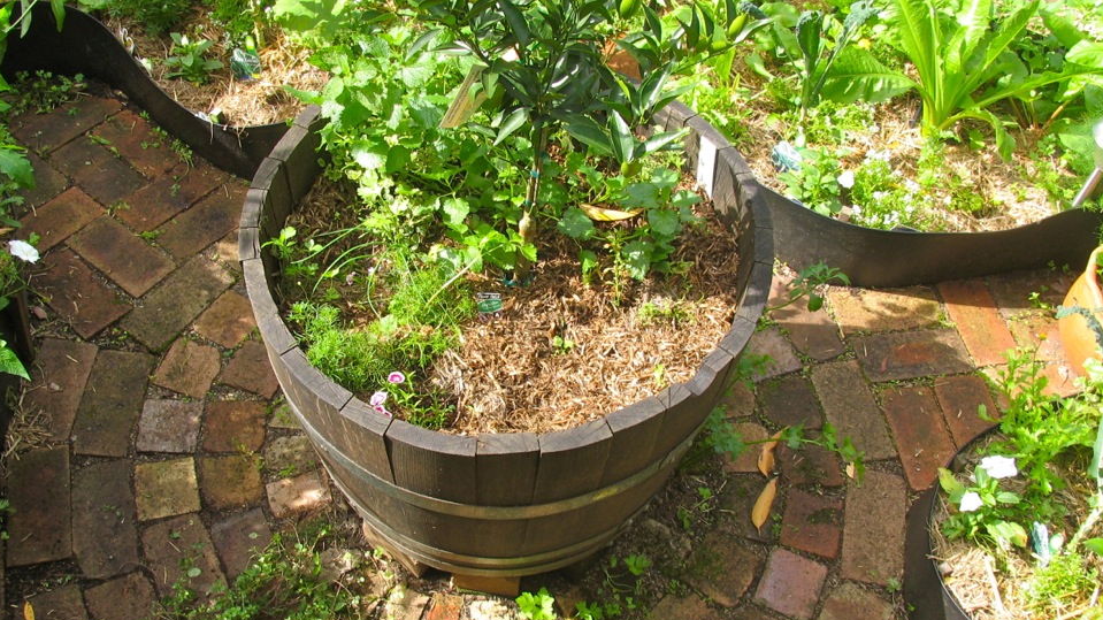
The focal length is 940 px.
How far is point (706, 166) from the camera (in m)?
2.35
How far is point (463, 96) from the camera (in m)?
2.13
